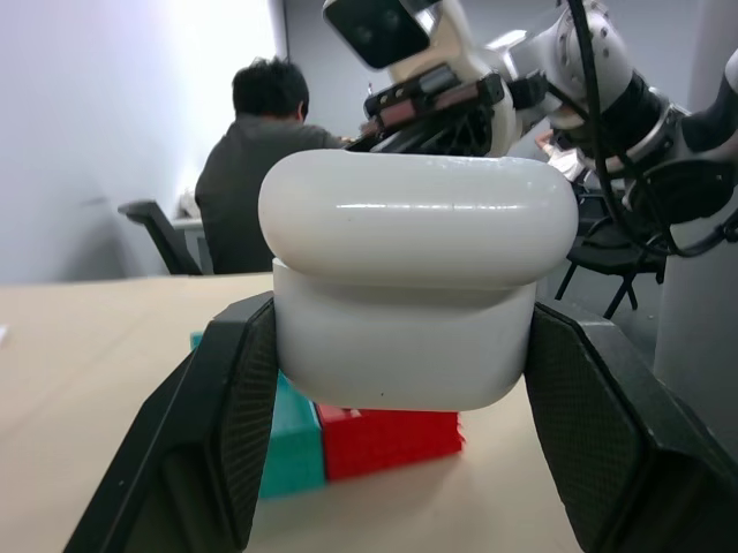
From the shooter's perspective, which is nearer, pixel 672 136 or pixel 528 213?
pixel 528 213

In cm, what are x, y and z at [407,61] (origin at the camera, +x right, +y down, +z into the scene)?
(2.0, -10.1, 20.8)

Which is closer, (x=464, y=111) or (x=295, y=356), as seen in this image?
(x=295, y=356)

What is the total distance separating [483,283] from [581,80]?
244 mm

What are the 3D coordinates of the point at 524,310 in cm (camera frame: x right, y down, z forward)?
(3.0, 0.6, 8.5)

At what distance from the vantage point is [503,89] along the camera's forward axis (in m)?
0.184

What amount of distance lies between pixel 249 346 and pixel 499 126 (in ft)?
0.580

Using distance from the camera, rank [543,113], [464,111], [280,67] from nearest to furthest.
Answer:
1. [464,111]
2. [543,113]
3. [280,67]

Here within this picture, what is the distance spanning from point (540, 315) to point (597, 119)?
0.209 metres

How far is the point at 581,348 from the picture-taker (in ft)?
0.234

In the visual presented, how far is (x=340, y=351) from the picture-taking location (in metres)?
0.085

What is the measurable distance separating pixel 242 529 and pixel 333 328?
0.036 m

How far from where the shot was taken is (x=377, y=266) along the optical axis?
7.6 cm

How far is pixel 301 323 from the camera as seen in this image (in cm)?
8.6

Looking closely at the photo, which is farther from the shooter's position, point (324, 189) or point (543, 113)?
point (543, 113)

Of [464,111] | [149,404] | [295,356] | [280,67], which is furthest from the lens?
[280,67]

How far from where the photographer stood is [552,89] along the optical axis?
0.246m

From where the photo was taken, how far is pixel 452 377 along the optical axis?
0.279ft

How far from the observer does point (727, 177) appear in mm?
303

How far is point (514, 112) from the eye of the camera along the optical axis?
228 millimetres

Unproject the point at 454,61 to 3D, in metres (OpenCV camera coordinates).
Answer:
(0.041, -0.098, 0.202)

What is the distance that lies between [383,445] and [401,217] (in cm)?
18.8

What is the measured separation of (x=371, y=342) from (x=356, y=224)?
24 mm
